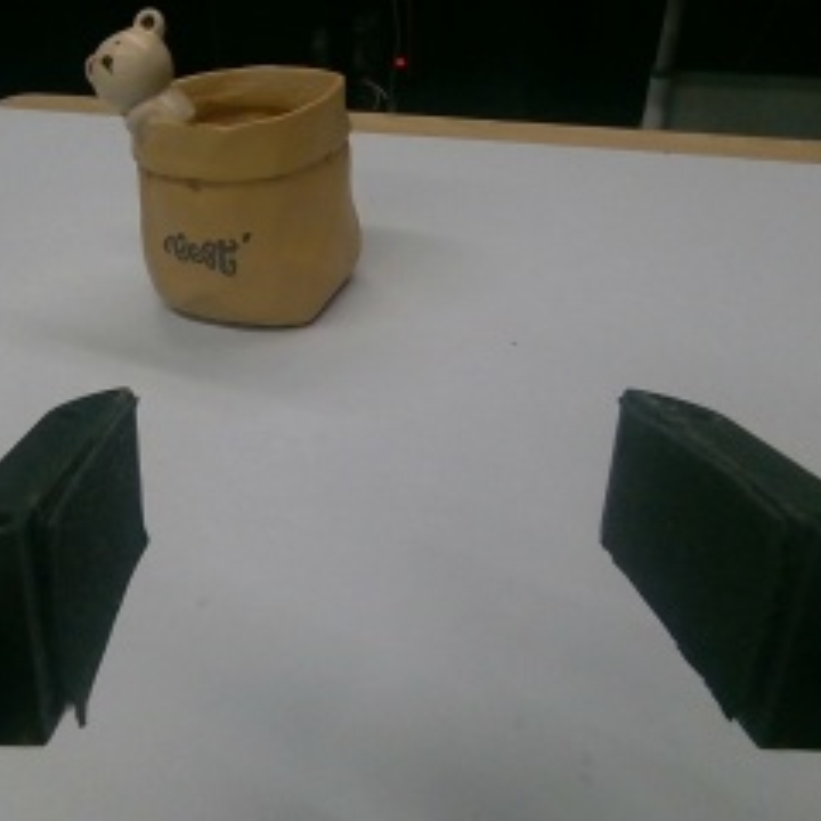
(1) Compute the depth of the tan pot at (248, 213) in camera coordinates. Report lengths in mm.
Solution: 249 millimeters.
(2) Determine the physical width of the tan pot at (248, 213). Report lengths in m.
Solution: 0.075 meters.
